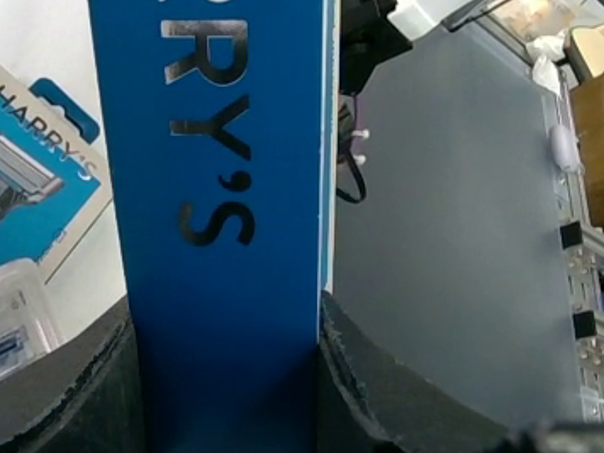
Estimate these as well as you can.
1. The spot at pixel (397, 184) and the blue boxed pack located at (224, 133): which of them is farther from the lens?
The spot at pixel (397, 184), I'd say.
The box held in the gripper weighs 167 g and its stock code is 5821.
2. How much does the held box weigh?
167 g
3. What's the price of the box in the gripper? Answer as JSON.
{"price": null, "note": "can't tell from the photo"}
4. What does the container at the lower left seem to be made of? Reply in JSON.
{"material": "clear plastic"}
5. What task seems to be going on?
Picking up a packaged product
